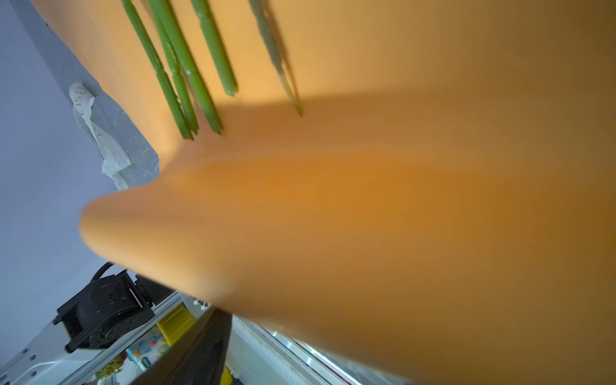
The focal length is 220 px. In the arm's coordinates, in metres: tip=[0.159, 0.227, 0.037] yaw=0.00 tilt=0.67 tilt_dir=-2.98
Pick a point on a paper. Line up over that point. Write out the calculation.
Paper: at (116, 161)
Where the gripper would land: (338, 268)
Error right in the image ≈ -0.414 m
Error up in the image ≈ -0.065 m (measured parallel to the ground, though from here the point appears above the landing spot)
Image right, in the arm's axes = (cos(yaw), sin(yaw)) = (cos(0.00), sin(0.00)) = (1.000, 0.000)
Image up, in the arm's axes = (-sin(yaw), cos(yaw)) = (0.000, 1.000)
Move = error right * image right + error up * image up = -0.414 * (1.000, 0.000) + (-0.065) * (0.000, 1.000) = (-0.414, -0.065) m
Target = tip + move = (0.159, 0.227) + (-0.414, -0.065) = (-0.255, 0.162) m
Length of the move = sqrt((-0.414)^2 + (-0.065)^2) = 0.419 m
Lined up to begin with (within 0.02 m)? 0.419 >= 0.02, so no
